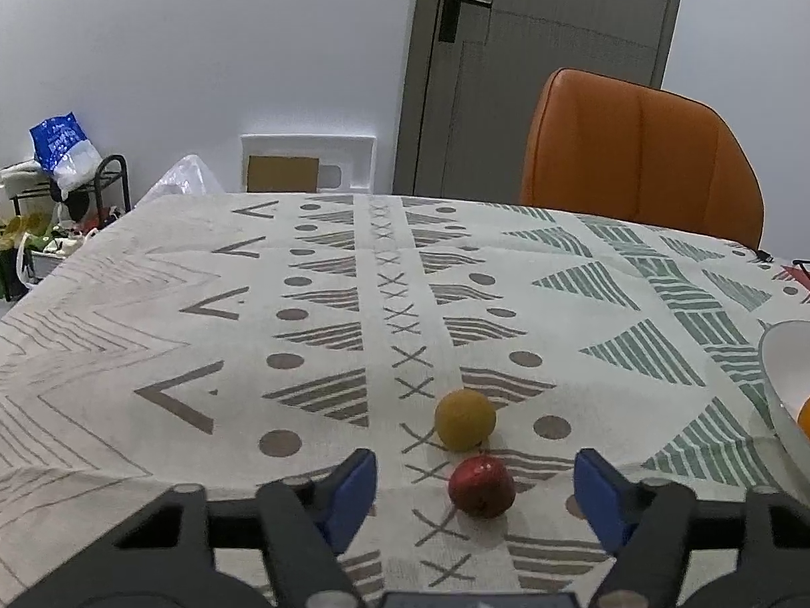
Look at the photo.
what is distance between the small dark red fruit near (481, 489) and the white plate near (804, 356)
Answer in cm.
A string stretched from the small dark red fruit near (481, 489) to the white plate near (804, 356) would measure 25.1 cm.
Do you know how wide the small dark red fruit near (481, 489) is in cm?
Edge to edge, the small dark red fruit near (481, 489) spans 2.4 cm.
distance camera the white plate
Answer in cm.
The photo places the white plate at a depth of 28.8 cm.
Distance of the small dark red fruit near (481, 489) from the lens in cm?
The depth of the small dark red fruit near (481, 489) is 17.9 cm.
